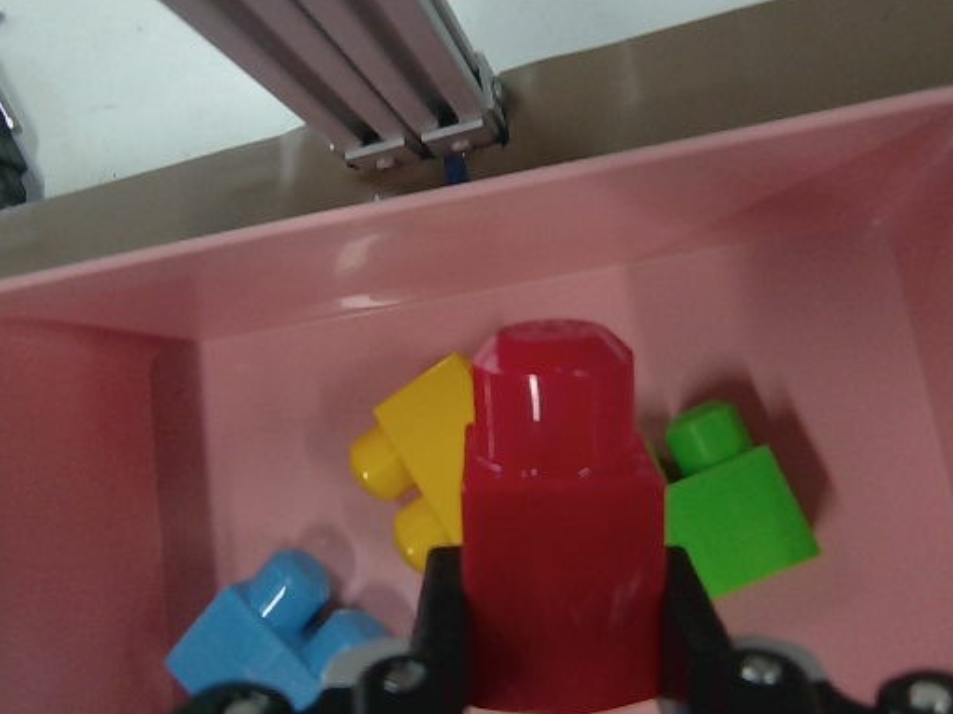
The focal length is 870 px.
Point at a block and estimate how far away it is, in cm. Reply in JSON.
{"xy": [735, 515], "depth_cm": 28.1}
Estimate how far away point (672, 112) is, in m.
0.341
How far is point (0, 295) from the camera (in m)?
0.276
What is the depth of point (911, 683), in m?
0.106
